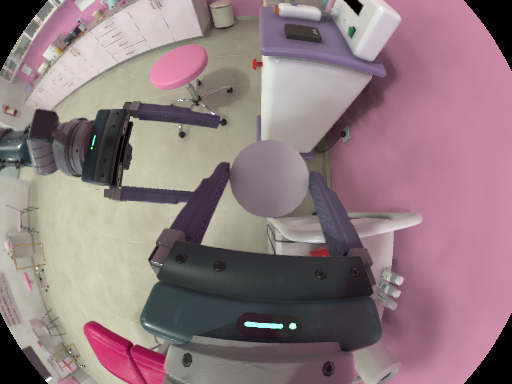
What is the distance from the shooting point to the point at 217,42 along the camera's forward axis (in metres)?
1.368

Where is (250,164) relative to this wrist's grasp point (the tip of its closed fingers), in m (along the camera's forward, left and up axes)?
(-0.005, 0.019, 0.009)

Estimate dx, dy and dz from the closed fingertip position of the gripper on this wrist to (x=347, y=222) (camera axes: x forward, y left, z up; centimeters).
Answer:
(-7.1, -4.4, -3.7)

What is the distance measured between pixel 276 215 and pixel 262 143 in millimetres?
71

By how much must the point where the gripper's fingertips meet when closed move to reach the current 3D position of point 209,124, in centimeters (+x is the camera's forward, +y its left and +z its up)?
(1.9, 6.9, 6.2)

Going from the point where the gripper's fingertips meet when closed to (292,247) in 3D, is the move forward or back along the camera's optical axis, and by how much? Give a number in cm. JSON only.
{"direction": "forward", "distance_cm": 24.0}

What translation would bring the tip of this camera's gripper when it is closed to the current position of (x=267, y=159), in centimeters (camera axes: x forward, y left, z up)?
(-0.4, 0.3, 1.3)

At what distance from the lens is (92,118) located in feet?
4.329

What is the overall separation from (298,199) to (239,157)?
0.228 ft

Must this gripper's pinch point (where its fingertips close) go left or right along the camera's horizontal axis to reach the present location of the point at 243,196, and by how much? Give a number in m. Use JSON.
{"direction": "left", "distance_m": 0.025}

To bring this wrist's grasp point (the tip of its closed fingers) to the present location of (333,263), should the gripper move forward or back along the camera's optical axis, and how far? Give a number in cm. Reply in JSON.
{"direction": "back", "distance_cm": 10.8}

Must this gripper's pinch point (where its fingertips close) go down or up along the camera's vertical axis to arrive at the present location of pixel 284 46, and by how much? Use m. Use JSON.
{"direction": "up", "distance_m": 0.323}

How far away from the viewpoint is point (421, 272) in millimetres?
307

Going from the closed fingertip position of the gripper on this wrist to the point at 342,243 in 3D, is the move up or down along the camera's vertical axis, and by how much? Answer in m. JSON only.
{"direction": "down", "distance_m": 0.046}

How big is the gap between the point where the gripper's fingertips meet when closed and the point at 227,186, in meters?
1.049

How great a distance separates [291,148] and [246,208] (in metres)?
0.073

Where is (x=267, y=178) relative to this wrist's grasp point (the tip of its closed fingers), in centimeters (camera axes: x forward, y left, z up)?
(-0.6, 0.3, -0.5)

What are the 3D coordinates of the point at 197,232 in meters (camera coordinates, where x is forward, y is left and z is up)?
(0.090, 0.033, -0.023)

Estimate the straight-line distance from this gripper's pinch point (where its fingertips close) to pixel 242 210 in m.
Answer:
1.024

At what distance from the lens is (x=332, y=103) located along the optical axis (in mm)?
506
